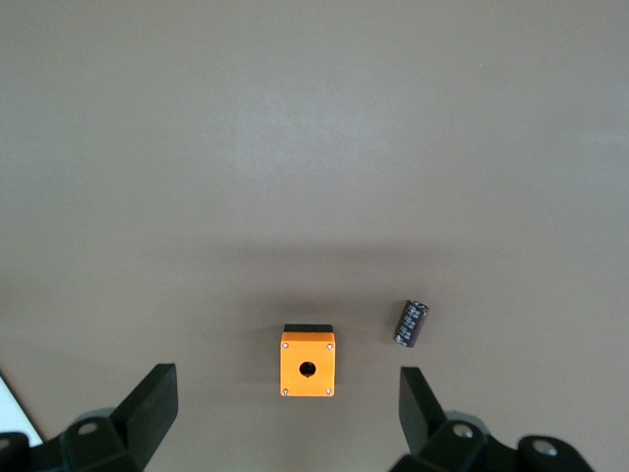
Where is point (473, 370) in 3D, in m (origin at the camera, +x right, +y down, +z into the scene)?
(0.236, 0.201, 0.571)

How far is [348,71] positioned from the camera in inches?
19.87

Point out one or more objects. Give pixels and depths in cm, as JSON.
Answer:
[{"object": "small black ribbed block", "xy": [413, 323], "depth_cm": 53.4}]

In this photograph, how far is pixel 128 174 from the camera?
523 mm

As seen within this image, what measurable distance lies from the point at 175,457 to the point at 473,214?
0.584 m

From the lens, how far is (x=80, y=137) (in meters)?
0.514

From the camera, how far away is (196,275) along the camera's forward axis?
0.546 meters

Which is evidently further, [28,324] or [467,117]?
[28,324]

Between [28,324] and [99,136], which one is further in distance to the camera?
[28,324]

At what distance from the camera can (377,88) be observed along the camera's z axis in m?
0.509

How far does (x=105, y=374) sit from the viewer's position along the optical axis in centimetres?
56.7

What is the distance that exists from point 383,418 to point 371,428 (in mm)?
25

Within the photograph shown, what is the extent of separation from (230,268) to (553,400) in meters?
0.532

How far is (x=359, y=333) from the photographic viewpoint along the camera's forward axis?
561mm

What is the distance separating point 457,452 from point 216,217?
18.82 inches

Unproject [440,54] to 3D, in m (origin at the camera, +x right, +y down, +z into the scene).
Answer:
(0.165, -0.243, 0.503)

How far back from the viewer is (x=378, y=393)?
0.576 m
